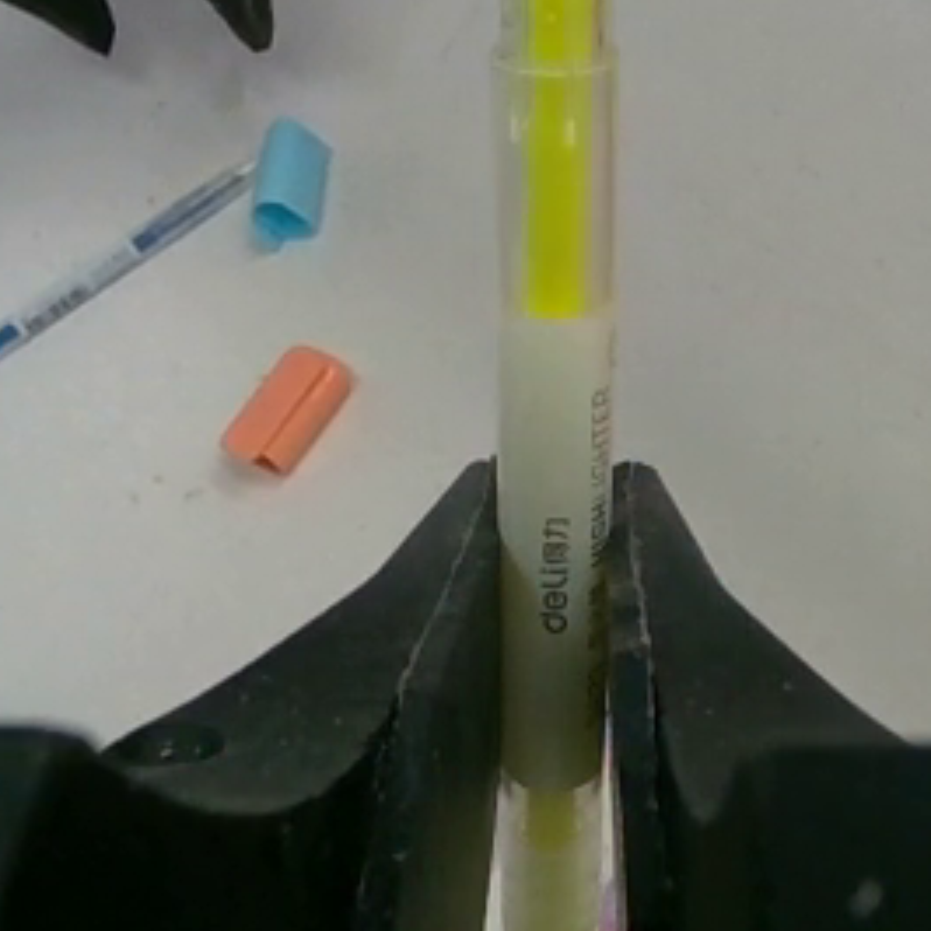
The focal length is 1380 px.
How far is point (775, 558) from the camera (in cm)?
39.9
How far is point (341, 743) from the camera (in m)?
0.075
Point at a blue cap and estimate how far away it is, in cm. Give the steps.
Position in the image: (295, 159)
Edges: (282, 244), (299, 123)
Span in pixels = sqrt((299 - 282)^2 + (244 - 123)^2) = 122 px
Actual span: about 4.4 cm
Depth = focal length * actual span / span in pixels = 1380 * 4.4 / 122 = 49.8 cm
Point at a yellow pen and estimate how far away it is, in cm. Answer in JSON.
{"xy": [554, 61], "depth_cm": 10.3}
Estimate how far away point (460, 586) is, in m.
0.107
